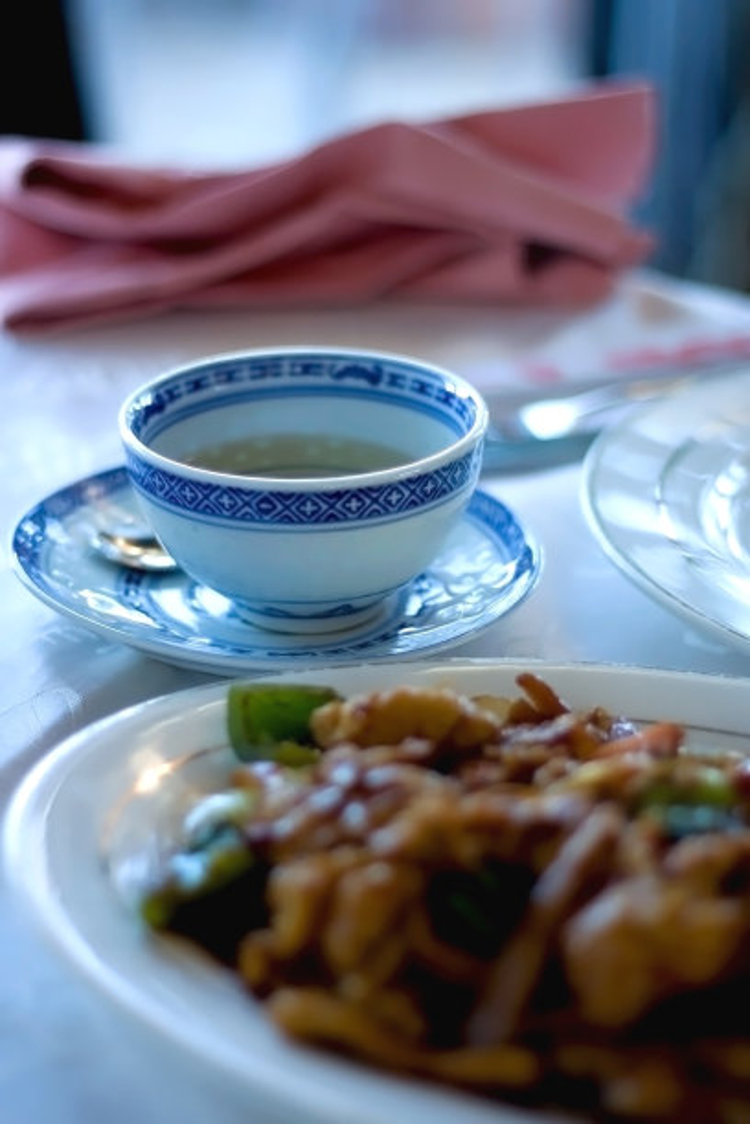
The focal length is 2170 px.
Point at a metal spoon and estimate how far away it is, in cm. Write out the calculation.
Pixel: (133, 548)
Opposite edges: (92, 535), (177, 566)
Apparent size = sqrt((177 - 92)**2 + (566 - 535)**2) = 90 px
Real size ~ 2.4 cm
Distance from the camera = focal length * real size / apparent size = 2170 * 2.4 / 90 = 57.9 cm
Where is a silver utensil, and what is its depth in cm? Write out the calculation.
Pixel: (574, 415)
Opposite edges: (486, 447), (738, 360)
Apparent size = sqrt((738 - 486)**2 + (447 - 360)**2) = 267 px
Real size ~ 8.2 cm
Distance from the camera = focal length * real size / apparent size = 2170 * 8.2 / 267 = 66.6 cm
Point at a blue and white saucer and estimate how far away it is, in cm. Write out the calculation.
Pixel: (215, 623)
Opposite edges: (17, 572), (517, 601)
Apparent size = sqrt((517 - 17)**2 + (601 - 572)**2) = 501 px
Real size ~ 12.5 cm
Distance from the camera = focal length * real size / apparent size = 2170 * 12.5 / 501 = 54.1 cm
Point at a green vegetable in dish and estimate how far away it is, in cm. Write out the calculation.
Pixel: (274, 720)
Opposite edges: (228, 726), (337, 696)
Apparent size = sqrt((337 - 228)**2 + (726 - 696)**2) = 113 px
Real size ~ 2.4 cm
Distance from the camera = focal length * real size / apparent size = 2170 * 2.4 / 113 = 46.1 cm
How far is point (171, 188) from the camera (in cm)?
81.6
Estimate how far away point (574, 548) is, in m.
0.594
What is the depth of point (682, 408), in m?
0.638
